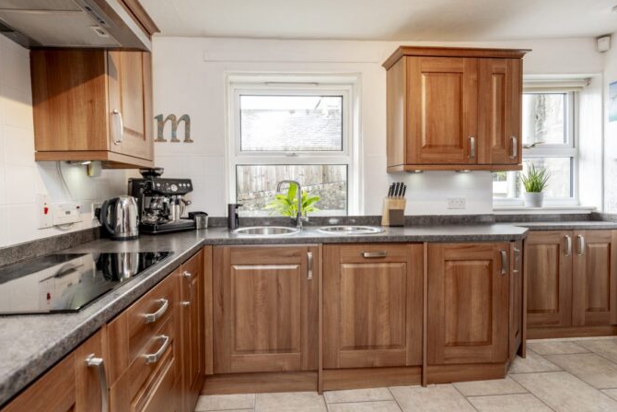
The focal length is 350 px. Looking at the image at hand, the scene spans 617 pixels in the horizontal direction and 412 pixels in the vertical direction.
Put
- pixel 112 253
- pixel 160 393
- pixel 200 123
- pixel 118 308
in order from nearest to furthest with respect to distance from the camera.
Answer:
pixel 118 308
pixel 160 393
pixel 112 253
pixel 200 123

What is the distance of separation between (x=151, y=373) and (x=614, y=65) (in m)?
3.67

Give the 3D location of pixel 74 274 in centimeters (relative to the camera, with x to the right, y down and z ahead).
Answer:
(-76, 22, 110)

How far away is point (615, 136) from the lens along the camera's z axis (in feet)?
9.18

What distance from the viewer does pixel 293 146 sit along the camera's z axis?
279cm

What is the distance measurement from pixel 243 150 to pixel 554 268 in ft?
8.09

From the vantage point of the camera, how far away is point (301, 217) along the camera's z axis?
255cm

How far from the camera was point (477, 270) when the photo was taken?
214cm

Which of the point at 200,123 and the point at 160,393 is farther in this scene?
the point at 200,123

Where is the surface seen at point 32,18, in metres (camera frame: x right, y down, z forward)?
(-0.95, -0.64, 1.14)

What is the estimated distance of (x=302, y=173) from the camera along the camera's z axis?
282 cm

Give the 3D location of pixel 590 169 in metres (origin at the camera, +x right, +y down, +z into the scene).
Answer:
(2.29, -0.30, 3.00)

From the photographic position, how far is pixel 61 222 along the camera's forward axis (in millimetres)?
1585

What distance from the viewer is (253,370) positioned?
2012 mm

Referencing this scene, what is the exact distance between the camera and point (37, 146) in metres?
1.46

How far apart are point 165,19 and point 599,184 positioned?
11.5 ft

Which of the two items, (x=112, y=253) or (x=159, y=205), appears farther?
(x=159, y=205)

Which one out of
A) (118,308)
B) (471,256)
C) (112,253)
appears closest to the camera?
(118,308)

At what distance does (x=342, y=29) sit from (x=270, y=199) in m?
1.34

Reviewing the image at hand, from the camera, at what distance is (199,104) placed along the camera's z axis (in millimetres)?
2535

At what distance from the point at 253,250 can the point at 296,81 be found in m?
1.46

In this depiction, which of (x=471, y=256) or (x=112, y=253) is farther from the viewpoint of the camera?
(x=471, y=256)

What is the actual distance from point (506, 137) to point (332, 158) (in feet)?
3.97
